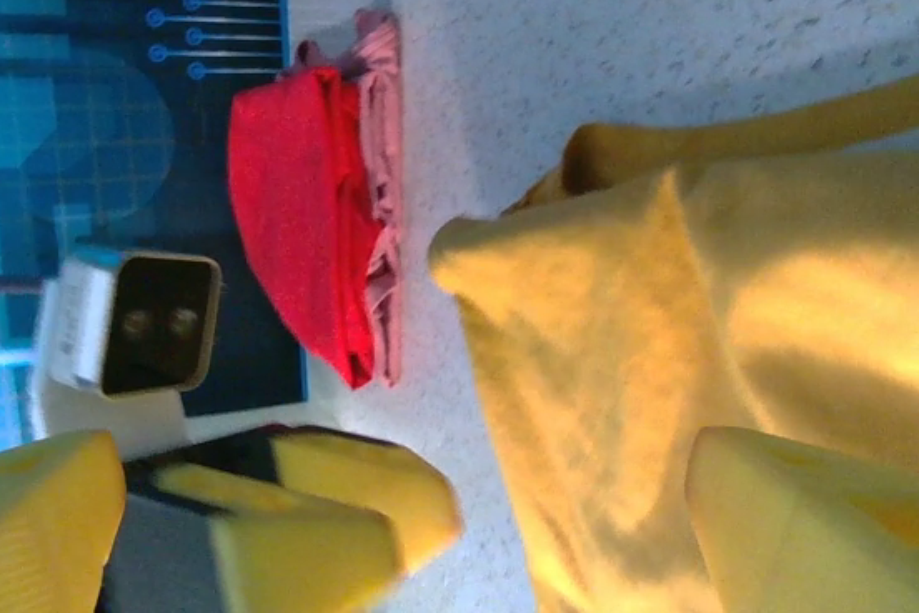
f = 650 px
How far do the arm's fingertips sit from the yellow cloth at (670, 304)? Give it in cm. No need to be exact.

11

